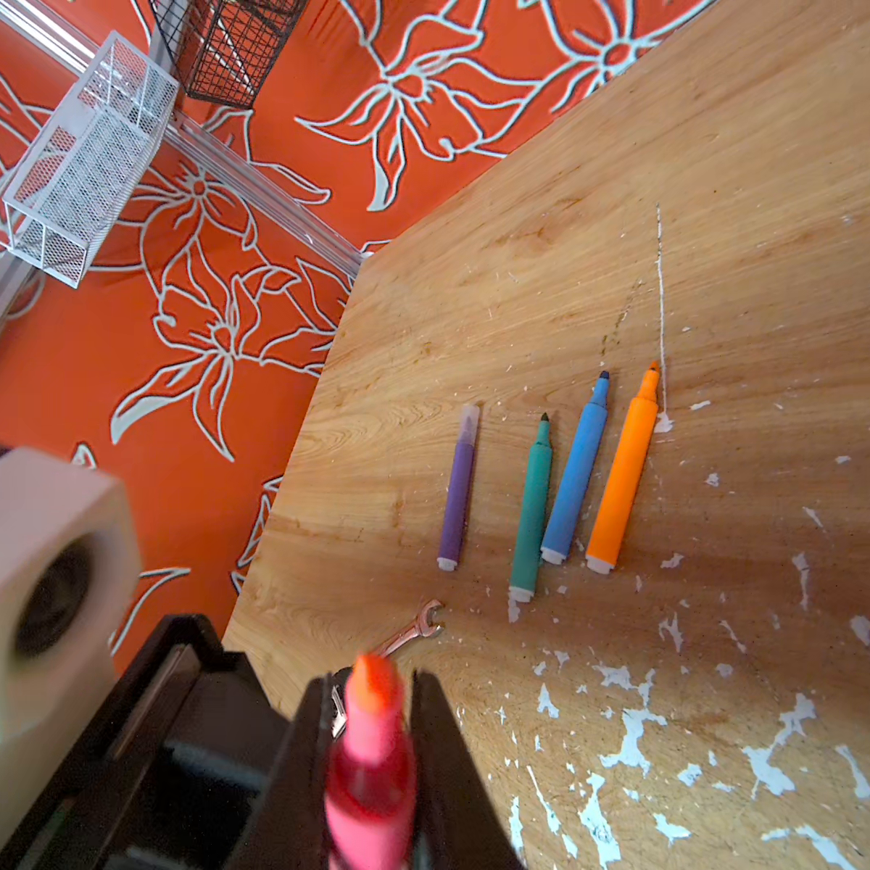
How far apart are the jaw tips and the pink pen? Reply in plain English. That's about 2.7 centimeters.
